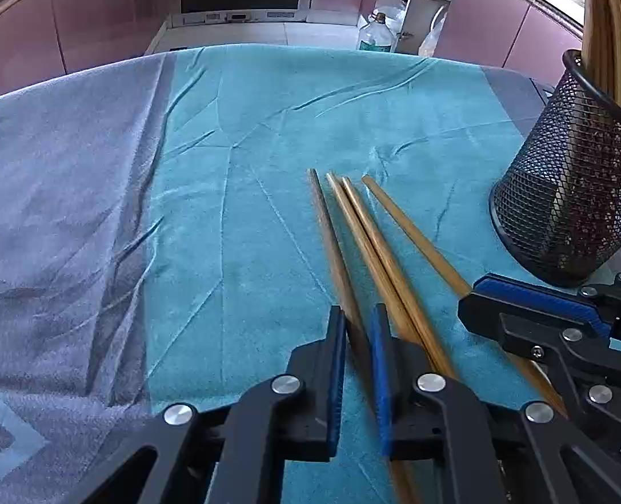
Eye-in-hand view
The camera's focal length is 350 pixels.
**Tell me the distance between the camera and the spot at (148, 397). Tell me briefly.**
Its depth is about 4.6in.

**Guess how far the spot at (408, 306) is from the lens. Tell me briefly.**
I'd estimate 5.7in.

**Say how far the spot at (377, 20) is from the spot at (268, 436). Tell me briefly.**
They're about 68.5in apart.

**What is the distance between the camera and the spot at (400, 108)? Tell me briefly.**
8.8in from the camera.

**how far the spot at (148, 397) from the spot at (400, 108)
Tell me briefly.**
roughly 8.9in

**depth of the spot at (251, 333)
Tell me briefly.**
Approximately 5.4in.

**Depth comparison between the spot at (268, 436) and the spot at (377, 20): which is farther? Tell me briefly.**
My answer is the spot at (377, 20).

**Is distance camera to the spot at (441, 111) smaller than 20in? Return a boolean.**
true

